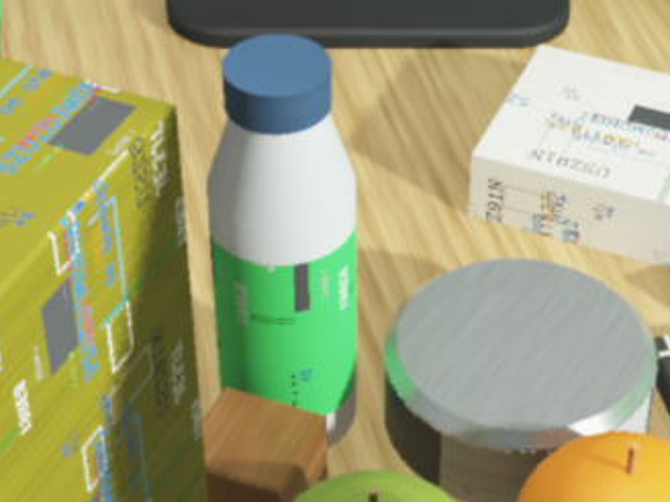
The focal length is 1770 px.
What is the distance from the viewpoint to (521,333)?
0.548 m

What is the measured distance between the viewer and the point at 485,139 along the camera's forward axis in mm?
632

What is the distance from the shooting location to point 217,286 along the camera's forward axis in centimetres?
52.7

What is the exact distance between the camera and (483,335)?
54.7 centimetres

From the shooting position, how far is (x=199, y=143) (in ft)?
2.234

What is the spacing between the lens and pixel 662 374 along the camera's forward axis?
569mm
